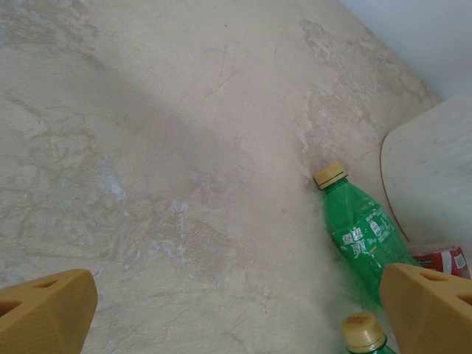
The yellow cap at (x=363, y=332): lateral and vertical shift needed to align the TCP? No need to be exact. 109 millimetres to the right / 154 millimetres down.
Lateral shift needed to align the end effector with the green bottle at (x=364, y=234)? No need to be exact. 122 millimetres to the right.
Robot, how far forward along the tool axis is the yellow cap at (x=363, y=332) from your fingertips? No need to be exact. Roughly 90 millimetres.
Depth reading at the green bottle at (x=364, y=234)? No need to be exact. Roughly 270 millimetres.
